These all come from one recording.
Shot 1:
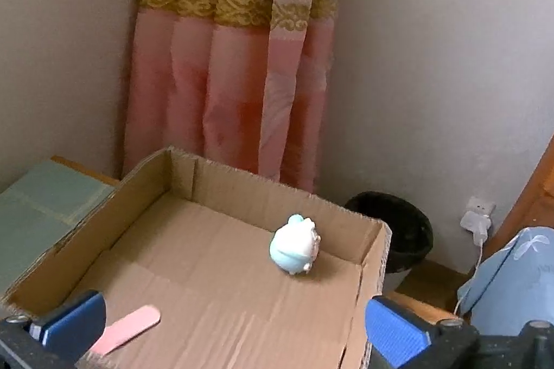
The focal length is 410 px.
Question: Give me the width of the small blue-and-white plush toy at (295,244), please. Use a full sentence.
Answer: The span of the small blue-and-white plush toy at (295,244) from edge to edge is 0.05 meters.

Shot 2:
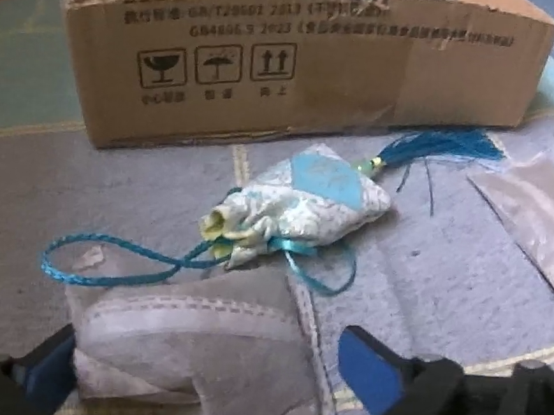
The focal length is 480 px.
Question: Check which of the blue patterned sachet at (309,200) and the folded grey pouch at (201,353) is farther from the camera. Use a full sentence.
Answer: In this photo, of the blue patterned sachet at (309,200) and the folded grey pouch at (201,353), the more distant one is the blue patterned sachet.

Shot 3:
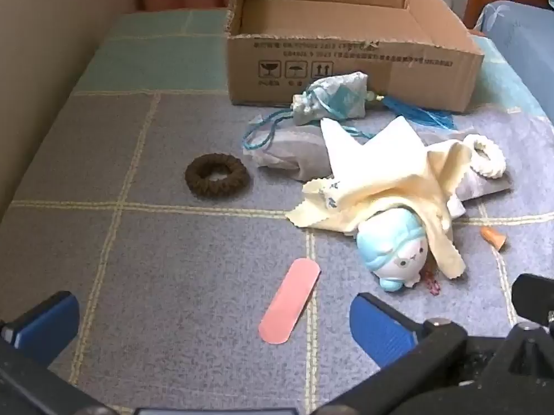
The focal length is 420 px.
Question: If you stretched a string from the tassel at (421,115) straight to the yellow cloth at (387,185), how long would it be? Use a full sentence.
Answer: The straight-line distance between the tassel at (421,115) and the yellow cloth at (387,185) is 0.17 meters.

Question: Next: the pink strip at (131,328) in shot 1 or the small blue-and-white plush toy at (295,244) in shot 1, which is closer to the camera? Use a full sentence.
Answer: Between the pink strip at (131,328) in shot 1 and the small blue-and-white plush toy at (295,244) in shot 1, the one more in the foreground is the pink strip.

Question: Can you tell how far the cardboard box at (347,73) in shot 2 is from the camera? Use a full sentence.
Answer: The photo places the cardboard box at (347,73) in shot 2 at a depth of 0.21 meters.

